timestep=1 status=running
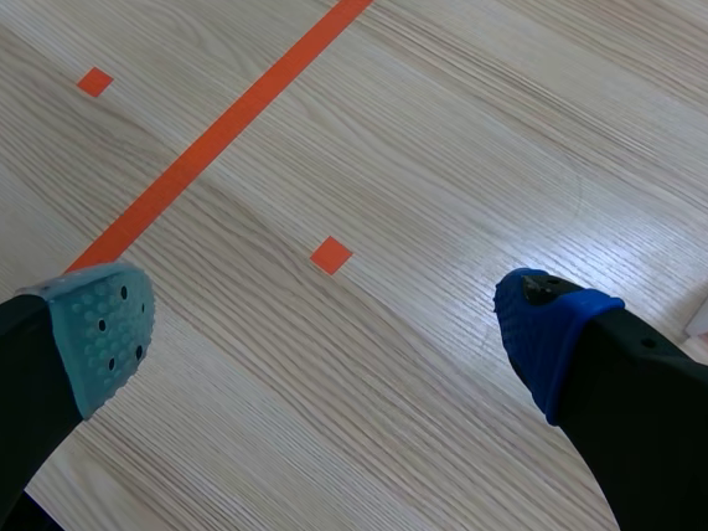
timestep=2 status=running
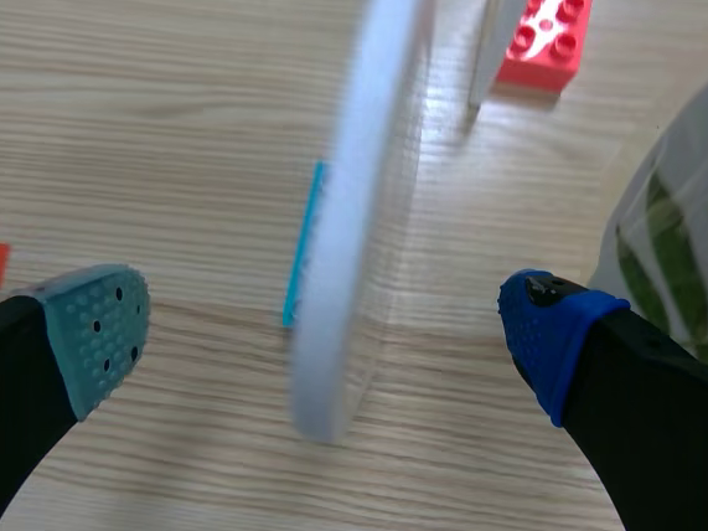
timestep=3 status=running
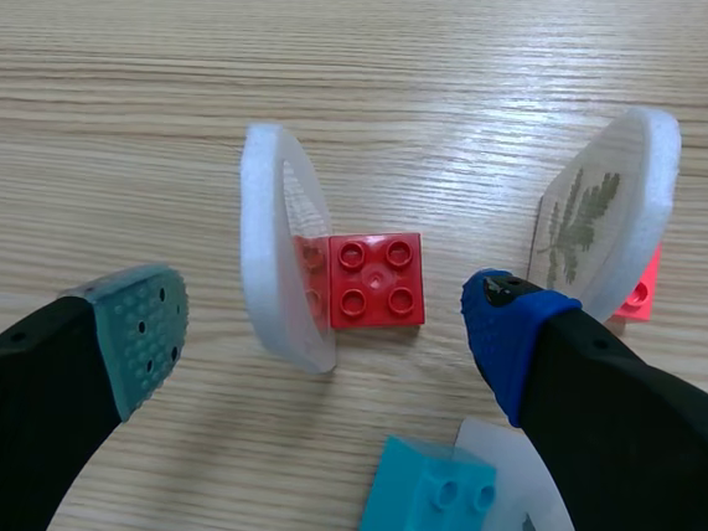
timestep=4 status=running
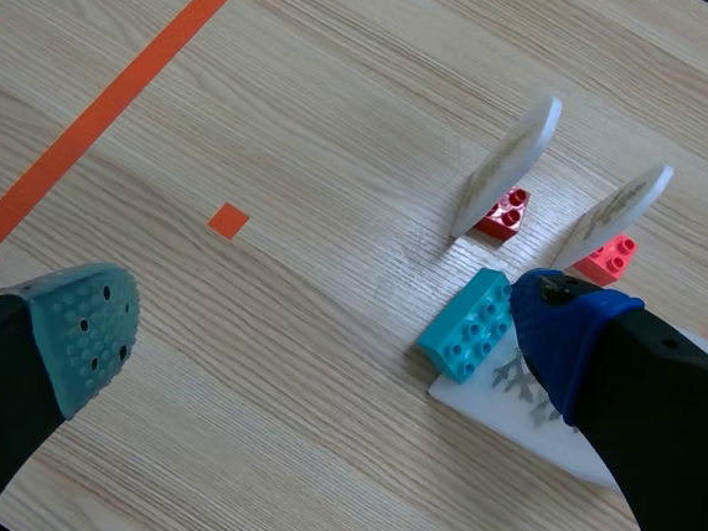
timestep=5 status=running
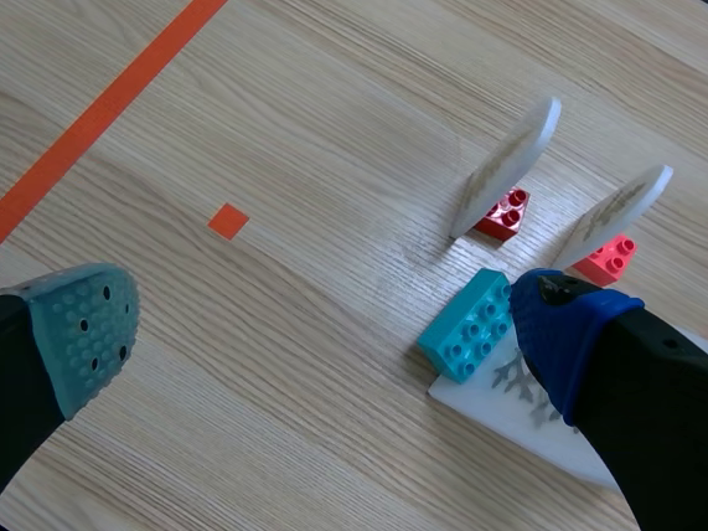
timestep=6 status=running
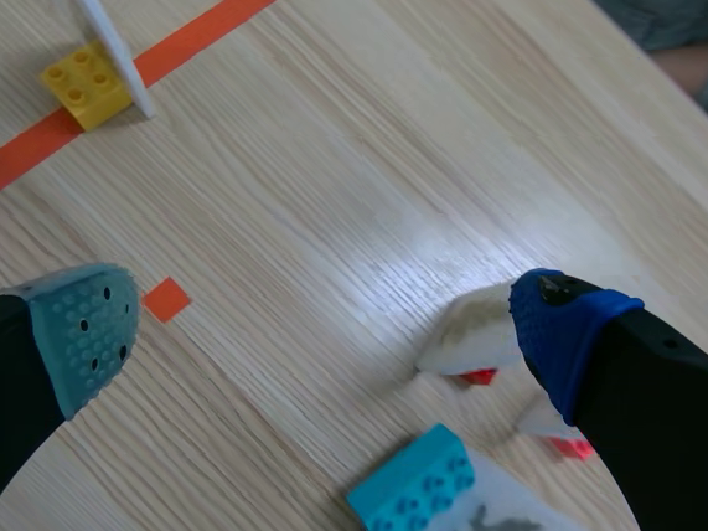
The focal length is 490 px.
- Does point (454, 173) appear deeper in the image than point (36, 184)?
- Yes
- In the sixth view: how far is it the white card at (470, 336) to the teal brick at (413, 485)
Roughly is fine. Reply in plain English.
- Looks like 8 cm.
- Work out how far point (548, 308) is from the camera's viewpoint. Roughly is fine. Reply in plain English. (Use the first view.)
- Looks like 9 cm.
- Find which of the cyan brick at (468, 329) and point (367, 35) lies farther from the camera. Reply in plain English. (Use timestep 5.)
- I'd go with point (367, 35).
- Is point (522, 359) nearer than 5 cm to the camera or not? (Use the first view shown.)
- No
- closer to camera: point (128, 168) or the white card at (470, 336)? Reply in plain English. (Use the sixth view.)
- That would be the white card at (470, 336).
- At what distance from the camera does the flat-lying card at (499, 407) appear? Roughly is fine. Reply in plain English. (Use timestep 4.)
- Its depth is about 26 cm.
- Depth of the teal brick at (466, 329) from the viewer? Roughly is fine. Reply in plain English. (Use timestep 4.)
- It's about 28 cm away.
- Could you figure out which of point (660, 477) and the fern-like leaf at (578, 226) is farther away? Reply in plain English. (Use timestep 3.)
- The fern-like leaf at (578, 226).
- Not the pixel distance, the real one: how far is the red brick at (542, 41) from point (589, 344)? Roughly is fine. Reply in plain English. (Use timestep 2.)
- Roughly 15 cm in a straight line.
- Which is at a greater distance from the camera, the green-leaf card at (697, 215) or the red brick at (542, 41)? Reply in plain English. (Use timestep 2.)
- It would be the red brick.
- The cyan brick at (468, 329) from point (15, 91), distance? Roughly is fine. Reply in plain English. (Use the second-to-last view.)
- 34 cm
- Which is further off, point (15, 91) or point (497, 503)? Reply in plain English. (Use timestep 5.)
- I think point (15, 91).
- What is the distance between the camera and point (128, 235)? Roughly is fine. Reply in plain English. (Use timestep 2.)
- 21 cm from the camera.
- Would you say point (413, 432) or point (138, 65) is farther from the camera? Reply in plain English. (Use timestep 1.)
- It's point (138, 65).
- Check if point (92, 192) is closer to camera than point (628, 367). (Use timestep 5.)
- No
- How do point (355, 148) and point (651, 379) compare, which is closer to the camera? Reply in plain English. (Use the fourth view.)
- Pretty sure it's point (651, 379).
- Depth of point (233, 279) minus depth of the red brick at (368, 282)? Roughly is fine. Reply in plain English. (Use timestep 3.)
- Around 3 cm, I think.
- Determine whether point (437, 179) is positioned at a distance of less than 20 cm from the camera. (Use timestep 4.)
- No
